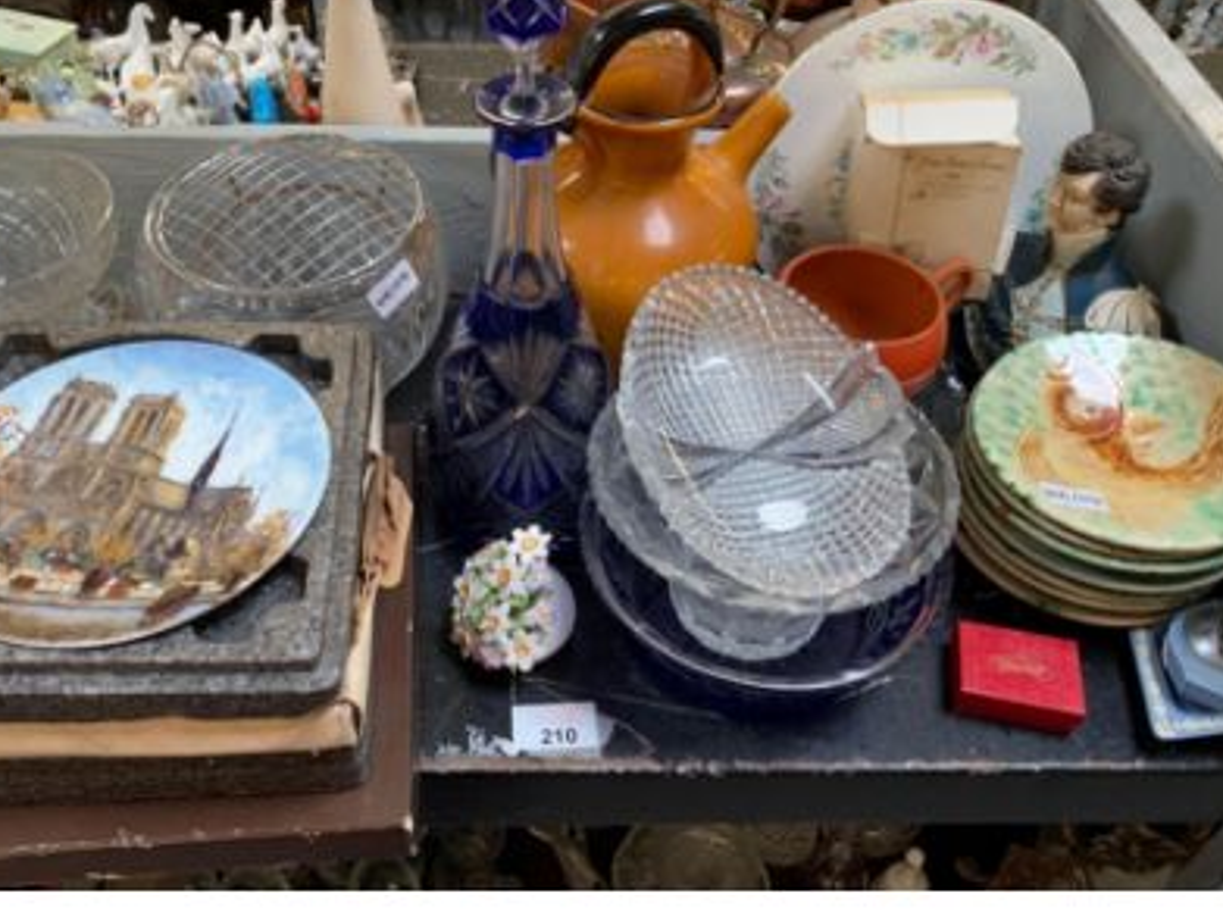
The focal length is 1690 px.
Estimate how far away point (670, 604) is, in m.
0.956
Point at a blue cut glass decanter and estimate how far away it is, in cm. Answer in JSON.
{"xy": [523, 289], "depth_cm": 95.5}
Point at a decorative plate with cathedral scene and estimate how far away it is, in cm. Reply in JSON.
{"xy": [117, 492], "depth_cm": 88.1}
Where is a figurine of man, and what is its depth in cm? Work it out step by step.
Position in the image: (1074, 257)
Edge pixels: (986, 367), (1133, 145)
Apparent size = sqrt((1133 - 986)^2 + (367 - 145)^2) = 266 px
Real size: about 17.2 cm
Distance = focal length * real size / apparent size = 1690 * 17.2 / 266 = 109.3 cm
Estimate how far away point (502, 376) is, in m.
0.971
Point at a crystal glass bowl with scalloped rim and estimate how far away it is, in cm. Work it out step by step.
Position in the image: (749, 608)
Edge pixels: (630, 551), (949, 545)
Apparent size = sqrt((949 - 630)^2 + (551 - 545)^2) = 319 px
Real size: about 17.8 cm
Distance = focal length * real size / apparent size = 1690 * 17.8 / 319 = 94.3 cm
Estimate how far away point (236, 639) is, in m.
0.821
